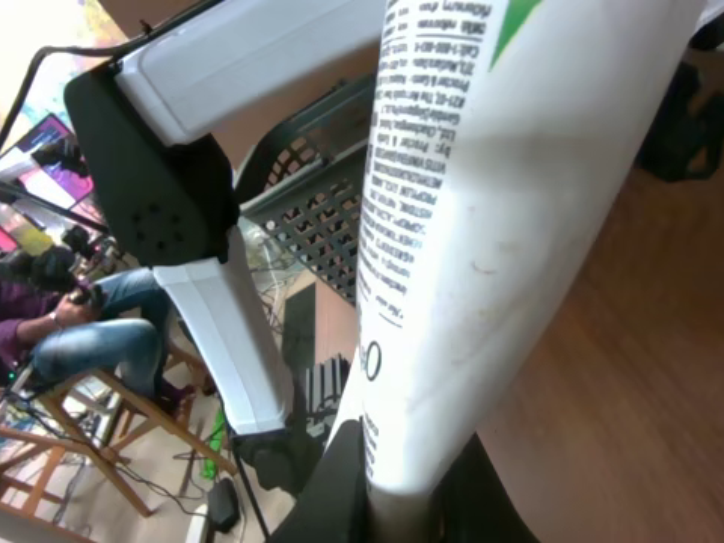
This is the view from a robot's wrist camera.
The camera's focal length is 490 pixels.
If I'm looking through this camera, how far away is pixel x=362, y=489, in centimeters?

around 7 centimeters

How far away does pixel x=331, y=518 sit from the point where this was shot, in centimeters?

around 6 centimeters

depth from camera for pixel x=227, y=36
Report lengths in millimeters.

around 288 millimeters

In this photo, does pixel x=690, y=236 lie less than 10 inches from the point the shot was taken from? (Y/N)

N

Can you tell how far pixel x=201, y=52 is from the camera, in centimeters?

around 29 centimeters

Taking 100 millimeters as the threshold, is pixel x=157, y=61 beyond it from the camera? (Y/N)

Y

